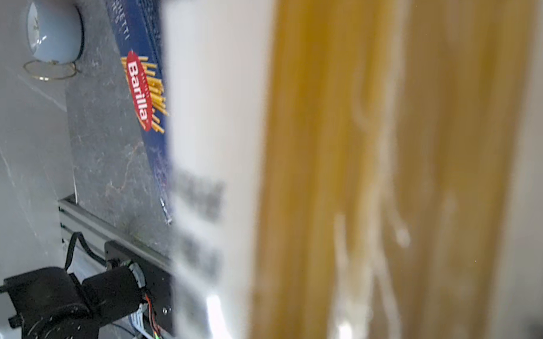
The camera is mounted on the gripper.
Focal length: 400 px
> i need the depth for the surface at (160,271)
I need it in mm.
The depth is 548 mm.
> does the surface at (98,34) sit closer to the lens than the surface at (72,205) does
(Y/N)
Y
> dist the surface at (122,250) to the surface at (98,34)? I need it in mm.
About 287 mm, straight-line.
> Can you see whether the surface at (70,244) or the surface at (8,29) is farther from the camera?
I think the surface at (8,29).
